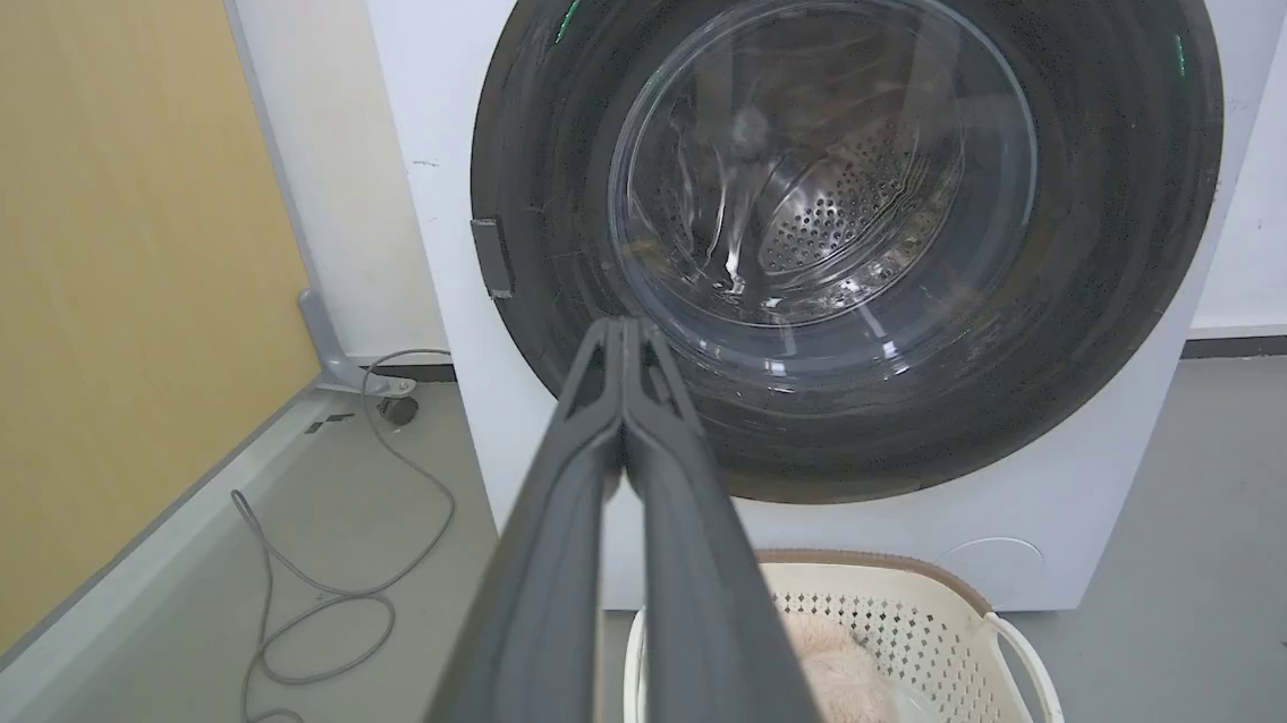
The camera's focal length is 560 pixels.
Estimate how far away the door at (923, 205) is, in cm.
36.5
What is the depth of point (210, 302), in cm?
85.2
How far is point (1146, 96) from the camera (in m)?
0.320
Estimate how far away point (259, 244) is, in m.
0.939
